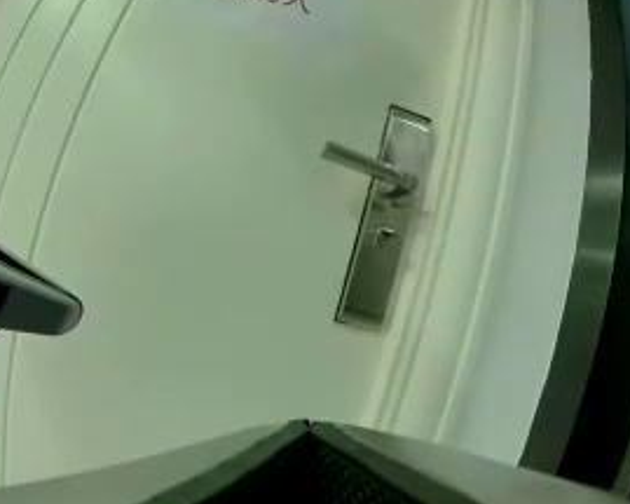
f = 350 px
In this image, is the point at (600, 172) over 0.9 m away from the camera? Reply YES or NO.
NO

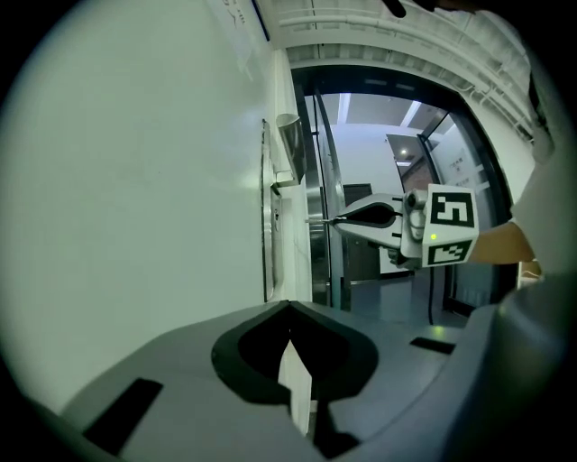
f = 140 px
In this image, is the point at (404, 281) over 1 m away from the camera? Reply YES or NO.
YES

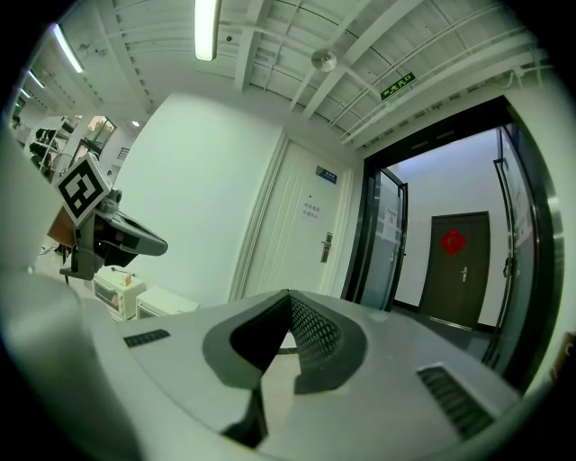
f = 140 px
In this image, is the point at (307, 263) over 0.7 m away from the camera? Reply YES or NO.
YES

